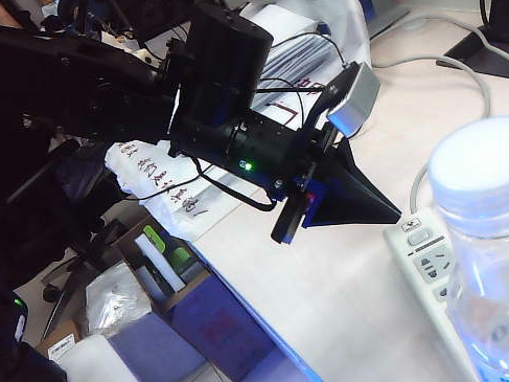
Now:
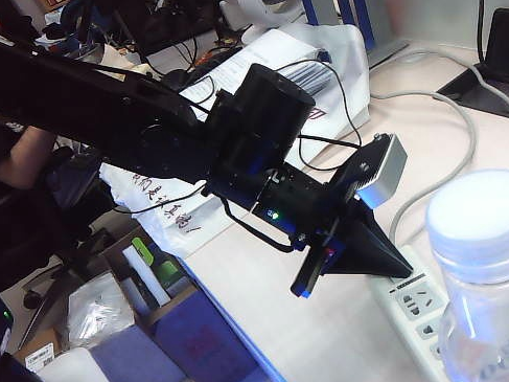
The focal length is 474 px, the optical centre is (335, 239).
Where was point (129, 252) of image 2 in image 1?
[141, 241]
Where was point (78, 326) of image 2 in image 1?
[97, 315]
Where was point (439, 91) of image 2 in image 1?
[443, 55]
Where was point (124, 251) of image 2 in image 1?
[137, 240]
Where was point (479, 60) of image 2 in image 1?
[482, 22]
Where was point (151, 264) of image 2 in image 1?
[163, 251]
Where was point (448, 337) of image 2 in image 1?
[458, 297]
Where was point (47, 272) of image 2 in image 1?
[63, 265]
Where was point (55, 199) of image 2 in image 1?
[66, 192]
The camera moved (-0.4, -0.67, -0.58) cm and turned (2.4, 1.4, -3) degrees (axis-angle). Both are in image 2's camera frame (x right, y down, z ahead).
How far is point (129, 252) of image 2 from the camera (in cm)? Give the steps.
Match in image 1: (141, 241)
Lens distortion: small
Corrected for the turn = (141, 241) rotated by (-2.4, -1.4, 3) degrees = (127, 250)
Disparity in x = 127 - 129 = -2 px, too small to triangulate
Depth by eye ≈ 127.8 cm
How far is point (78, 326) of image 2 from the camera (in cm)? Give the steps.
Match in image 1: (97, 315)
Lens distortion: small
Corrected for the turn = (97, 315) rotated by (-2.4, -1.4, 3) degrees = (76, 323)
Disparity in y = 323 - 326 = -3 px, too small to triangulate
Depth by eye ≈ 139.3 cm
